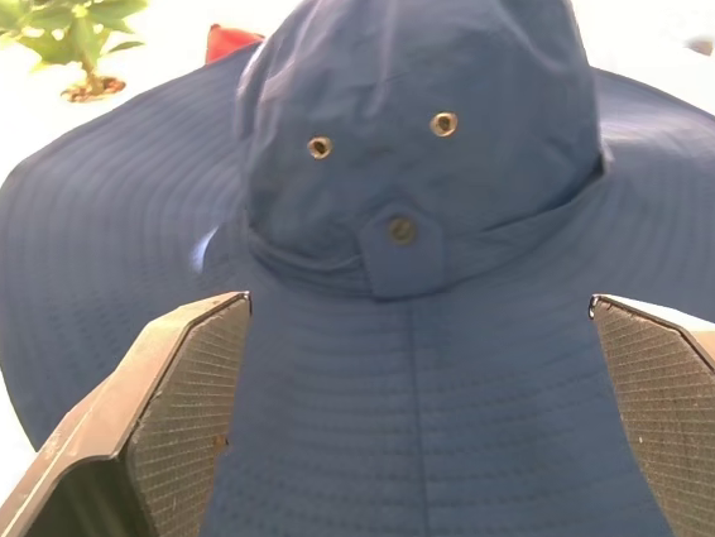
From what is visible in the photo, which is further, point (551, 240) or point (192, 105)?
point (192, 105)

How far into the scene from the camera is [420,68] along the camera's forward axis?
0.483ft

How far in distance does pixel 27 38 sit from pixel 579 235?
0.79m

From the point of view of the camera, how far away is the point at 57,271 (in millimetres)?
180

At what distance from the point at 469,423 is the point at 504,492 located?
0.065 ft

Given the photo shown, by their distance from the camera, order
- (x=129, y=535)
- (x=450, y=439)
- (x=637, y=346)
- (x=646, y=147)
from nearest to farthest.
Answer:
(x=129, y=535) < (x=637, y=346) < (x=450, y=439) < (x=646, y=147)

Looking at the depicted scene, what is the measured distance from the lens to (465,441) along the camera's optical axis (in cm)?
13.6

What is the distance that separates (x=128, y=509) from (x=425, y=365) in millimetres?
104

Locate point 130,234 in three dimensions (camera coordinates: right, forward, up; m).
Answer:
(-0.088, 0.196, 0.013)

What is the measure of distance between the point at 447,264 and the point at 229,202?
0.10m

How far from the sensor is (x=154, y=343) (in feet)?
0.25

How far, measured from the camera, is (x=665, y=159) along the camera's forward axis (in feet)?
0.66

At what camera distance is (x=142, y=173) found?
0.727 ft

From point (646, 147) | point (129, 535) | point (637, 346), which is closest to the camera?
point (129, 535)

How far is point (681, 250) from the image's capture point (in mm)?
168

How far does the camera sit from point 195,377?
7.8 centimetres

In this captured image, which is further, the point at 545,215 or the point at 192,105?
the point at 192,105

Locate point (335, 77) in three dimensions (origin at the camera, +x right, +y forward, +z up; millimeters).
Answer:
(-7, 153, 59)

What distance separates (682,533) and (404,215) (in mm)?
109

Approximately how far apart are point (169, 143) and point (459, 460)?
194 mm

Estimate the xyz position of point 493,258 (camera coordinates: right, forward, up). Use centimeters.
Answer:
(4.6, 16.7, 0.3)

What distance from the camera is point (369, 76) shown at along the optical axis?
150 mm

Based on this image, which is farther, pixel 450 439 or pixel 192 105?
pixel 192 105
